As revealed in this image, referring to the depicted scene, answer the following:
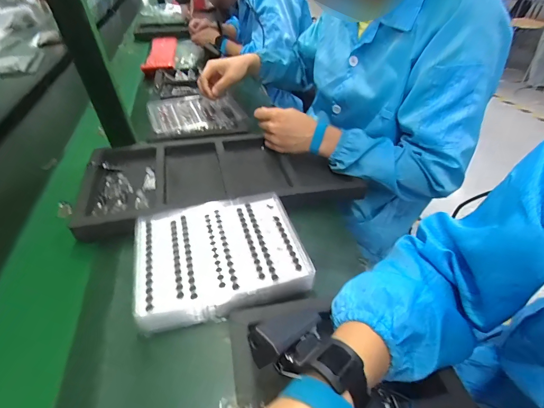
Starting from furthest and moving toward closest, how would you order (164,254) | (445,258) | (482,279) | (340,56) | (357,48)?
1. (340,56)
2. (357,48)
3. (164,254)
4. (445,258)
5. (482,279)

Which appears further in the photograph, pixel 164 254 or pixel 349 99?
pixel 349 99

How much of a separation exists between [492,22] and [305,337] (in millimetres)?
543

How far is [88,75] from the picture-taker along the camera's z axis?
53.8cm

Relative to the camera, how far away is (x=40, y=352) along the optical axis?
1.552ft

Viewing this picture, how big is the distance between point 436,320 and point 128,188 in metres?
0.504

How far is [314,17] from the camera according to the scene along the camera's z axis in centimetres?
130.9

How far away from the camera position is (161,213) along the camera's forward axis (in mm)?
476

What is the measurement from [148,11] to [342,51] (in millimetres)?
1709

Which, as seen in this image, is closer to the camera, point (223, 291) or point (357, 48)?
point (223, 291)

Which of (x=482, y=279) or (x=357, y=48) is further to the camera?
(x=357, y=48)

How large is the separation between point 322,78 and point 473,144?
1.206 feet

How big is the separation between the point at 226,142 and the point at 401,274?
1.525ft

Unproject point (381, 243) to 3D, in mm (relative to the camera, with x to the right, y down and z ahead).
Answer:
(271, 97, 755)

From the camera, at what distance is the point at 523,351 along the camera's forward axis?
0.279 meters

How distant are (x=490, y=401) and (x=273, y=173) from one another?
0.458 metres

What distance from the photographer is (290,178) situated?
0.568m

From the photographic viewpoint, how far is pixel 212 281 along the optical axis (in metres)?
0.375

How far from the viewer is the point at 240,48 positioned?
3.579 ft

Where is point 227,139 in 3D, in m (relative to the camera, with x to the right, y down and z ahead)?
(-0.097, -0.140, 0.664)

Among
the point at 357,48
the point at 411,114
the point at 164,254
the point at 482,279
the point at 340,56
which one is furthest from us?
the point at 340,56

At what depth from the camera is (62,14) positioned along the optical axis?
0.471 meters

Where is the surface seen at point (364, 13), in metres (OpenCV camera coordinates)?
(0.224, -0.463, 0.743)
